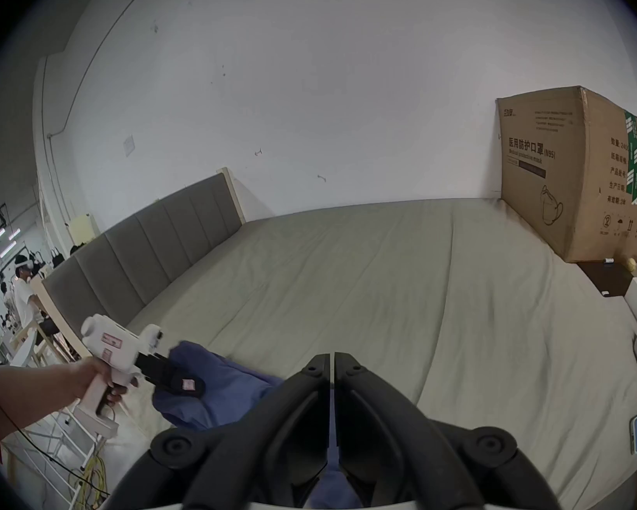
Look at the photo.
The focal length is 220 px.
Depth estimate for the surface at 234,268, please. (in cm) Maybe 81.2 cm.
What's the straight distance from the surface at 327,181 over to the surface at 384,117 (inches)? roughly 17.4 in
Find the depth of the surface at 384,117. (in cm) About 87.4 cm.
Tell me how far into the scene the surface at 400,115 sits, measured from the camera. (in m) Close to 0.847 m.
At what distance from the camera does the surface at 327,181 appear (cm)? Approximately 113.2 cm.
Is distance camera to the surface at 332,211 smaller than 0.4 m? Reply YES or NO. NO
